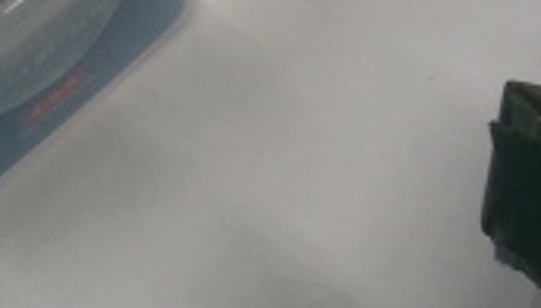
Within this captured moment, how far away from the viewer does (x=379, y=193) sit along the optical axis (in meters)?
0.167

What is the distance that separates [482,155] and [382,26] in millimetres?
42

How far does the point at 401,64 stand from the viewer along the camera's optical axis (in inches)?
7.18

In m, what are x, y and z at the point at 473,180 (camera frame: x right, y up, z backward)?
(0.045, -0.005, -0.169)

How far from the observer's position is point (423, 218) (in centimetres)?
16.4

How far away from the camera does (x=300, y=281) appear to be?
157 mm

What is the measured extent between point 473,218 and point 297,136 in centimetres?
4.3

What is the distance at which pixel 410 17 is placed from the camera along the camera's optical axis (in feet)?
0.620

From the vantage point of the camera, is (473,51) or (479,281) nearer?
(479,281)

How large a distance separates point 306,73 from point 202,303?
0.211 ft

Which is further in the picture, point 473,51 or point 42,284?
point 473,51

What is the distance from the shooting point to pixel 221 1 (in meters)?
0.190

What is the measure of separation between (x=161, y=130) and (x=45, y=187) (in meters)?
0.032

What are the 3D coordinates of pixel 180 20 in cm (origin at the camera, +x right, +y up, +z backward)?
(-2.5, 3.7, -18.7)

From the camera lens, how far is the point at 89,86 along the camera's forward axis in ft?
0.579

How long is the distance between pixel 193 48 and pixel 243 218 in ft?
0.163

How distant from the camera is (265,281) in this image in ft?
0.513

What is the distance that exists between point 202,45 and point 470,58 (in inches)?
2.67

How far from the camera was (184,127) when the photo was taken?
17.2 centimetres

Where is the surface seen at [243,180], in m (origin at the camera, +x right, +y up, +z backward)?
(-0.007, -0.006, -0.167)
